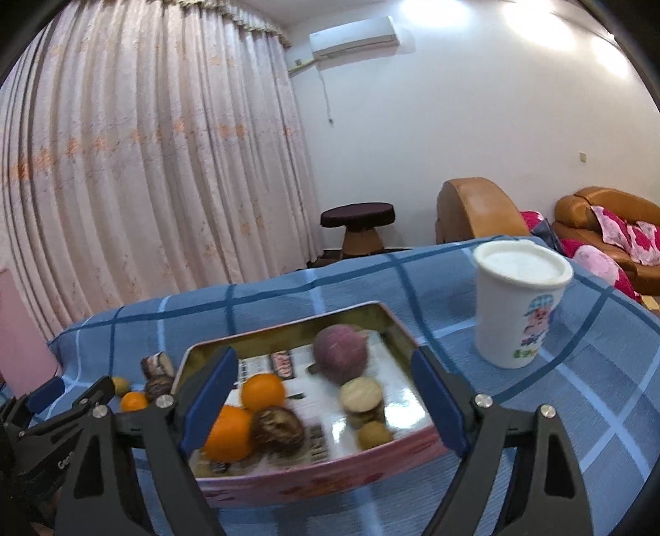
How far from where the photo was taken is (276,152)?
1872mm

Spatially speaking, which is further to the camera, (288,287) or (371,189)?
(371,189)

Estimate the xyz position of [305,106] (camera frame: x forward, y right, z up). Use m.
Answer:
(2.065, -0.163, 1.742)

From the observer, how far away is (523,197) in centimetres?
170.6

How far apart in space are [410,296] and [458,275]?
70 mm

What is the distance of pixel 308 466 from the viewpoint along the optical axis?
0.10 meters

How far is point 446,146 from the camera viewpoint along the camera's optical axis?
5.984 feet

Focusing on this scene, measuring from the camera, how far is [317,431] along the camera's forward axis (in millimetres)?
169

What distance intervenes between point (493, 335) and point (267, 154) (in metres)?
2.03

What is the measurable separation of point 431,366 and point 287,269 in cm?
209.6

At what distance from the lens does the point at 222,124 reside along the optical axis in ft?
4.29

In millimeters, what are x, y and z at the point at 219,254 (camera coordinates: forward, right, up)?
(1388, -599, 164)

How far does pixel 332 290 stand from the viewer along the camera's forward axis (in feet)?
0.94

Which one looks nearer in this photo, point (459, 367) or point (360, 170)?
point (459, 367)

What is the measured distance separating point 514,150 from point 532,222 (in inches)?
37.53

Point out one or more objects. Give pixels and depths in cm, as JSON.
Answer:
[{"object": "tray", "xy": [321, 480], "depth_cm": 10.8}, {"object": "white lidded cup", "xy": [515, 304], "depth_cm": 15.0}]

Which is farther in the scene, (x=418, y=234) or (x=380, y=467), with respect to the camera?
(x=418, y=234)

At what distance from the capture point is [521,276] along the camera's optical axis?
0.499 ft
